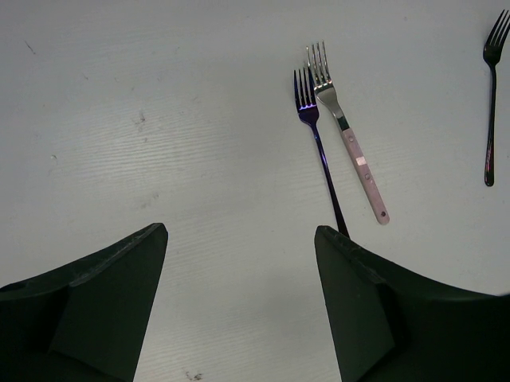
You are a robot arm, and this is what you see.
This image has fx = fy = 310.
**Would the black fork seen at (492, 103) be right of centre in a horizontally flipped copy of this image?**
no

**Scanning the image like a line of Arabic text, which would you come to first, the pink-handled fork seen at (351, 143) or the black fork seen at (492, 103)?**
the black fork

